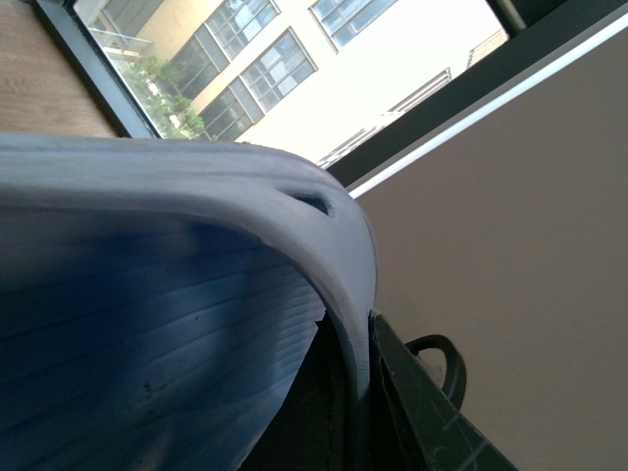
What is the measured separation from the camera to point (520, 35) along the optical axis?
56.7 cm

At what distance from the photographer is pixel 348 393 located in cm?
7.1

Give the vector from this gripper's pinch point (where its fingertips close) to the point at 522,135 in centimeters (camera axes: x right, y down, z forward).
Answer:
(27.7, -16.5, 42.9)

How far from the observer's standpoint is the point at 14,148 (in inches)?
2.76

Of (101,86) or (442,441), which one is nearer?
(442,441)

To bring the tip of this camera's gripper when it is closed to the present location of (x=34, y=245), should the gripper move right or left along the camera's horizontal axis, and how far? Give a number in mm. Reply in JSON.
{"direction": "left", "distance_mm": 81}

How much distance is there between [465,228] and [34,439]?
21.67 inches

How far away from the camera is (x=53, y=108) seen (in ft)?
2.824

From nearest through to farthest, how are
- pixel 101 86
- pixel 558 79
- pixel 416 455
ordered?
pixel 416 455 < pixel 558 79 < pixel 101 86

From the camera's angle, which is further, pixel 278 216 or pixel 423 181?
pixel 423 181

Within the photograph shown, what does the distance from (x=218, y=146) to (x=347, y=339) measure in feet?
0.160

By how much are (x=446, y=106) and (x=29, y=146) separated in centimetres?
65.2

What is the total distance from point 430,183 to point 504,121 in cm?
12.8

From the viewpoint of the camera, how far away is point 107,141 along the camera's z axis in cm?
7.9

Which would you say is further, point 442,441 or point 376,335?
point 376,335

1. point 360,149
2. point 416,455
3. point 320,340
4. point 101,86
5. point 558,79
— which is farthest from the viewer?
point 101,86

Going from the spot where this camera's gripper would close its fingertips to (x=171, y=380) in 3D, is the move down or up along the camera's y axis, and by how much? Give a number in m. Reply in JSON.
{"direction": "down", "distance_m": 0.034}

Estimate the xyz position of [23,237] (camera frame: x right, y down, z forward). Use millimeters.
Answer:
(-72, -1, 96)

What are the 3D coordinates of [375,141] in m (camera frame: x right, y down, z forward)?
(0.107, -0.172, 0.677)

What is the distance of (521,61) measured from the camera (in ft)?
1.899

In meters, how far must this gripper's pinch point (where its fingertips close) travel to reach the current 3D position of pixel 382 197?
0.517

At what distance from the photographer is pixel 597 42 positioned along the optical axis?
18.37 inches

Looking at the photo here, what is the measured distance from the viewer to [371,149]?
0.681m

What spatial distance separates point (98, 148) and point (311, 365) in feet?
0.194

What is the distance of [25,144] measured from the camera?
0.072 metres

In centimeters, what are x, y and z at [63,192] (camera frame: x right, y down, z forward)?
(-4.1, -0.8, 6.3)

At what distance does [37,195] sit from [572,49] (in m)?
0.644
